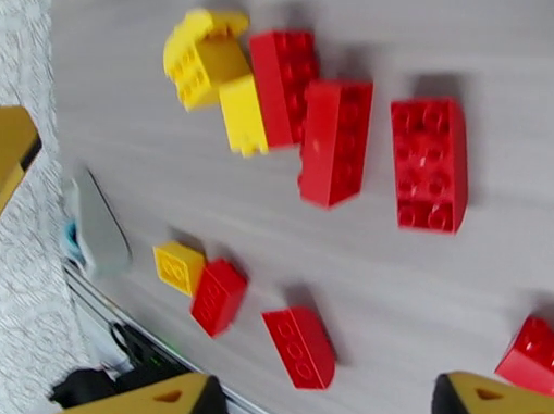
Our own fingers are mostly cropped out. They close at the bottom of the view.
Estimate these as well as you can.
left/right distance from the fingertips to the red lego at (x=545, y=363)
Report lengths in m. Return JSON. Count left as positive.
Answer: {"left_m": -0.097}
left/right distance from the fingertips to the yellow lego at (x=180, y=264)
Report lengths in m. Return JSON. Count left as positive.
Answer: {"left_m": 0.130}
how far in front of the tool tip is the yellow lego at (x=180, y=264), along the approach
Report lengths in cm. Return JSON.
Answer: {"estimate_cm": 22.8}
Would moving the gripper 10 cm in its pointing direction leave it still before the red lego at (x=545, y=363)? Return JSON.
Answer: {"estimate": false}
